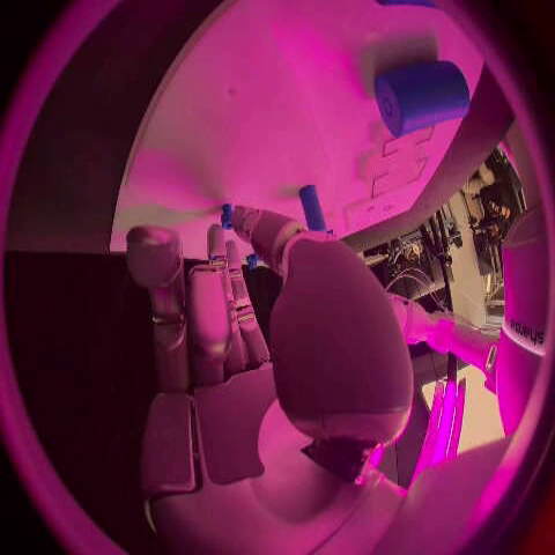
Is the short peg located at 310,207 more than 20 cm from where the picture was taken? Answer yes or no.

no

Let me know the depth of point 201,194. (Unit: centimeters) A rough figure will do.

11 cm

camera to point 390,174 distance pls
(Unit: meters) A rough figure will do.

0.12 m

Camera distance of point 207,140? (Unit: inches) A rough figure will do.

3 in

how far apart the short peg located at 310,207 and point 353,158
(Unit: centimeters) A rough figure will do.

6 cm

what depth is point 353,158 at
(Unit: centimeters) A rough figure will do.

12 cm

